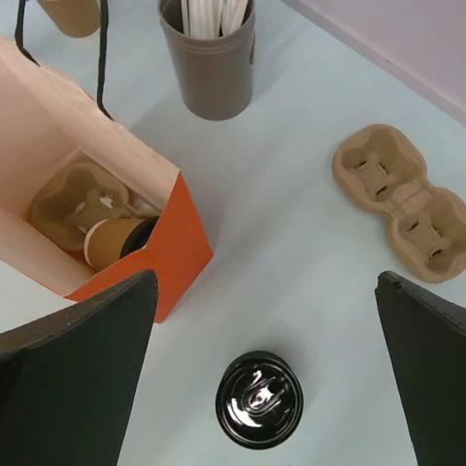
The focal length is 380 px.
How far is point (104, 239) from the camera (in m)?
0.392
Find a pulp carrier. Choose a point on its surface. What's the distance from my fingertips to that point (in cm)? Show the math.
Where the fingertips would meet: pixel (266, 278), depth ≈ 14.9 cm
Pulp carrier: pixel (409, 216), depth ≈ 46.5 cm
Forward = object depth − fingertip depth = 46.5 − 14.9 = 31.6 cm
Right of the fingertips ≈ 17.3 cm
Down from the fingertips ≈ -4.1 cm
Distance = √(forward² + right² + down²) = √(31.6² + 17.3² + (-4.1)²) = 36.3 cm
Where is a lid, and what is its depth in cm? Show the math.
Position in the image: (259, 399)
Edge pixels: (216, 399), (302, 399)
Size in pixels = 302 − 216 = 86 px
True size ≈ 8.8 cm
Depth = focal length × true size / size in pixels = 380 × 8.8 / 86 = 38.9 cm
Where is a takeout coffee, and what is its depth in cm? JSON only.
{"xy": [110, 248], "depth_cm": 38.1}
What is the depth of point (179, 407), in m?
0.448
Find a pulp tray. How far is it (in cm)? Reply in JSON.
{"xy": [66, 199], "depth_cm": 48.7}
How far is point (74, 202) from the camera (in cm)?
49.8
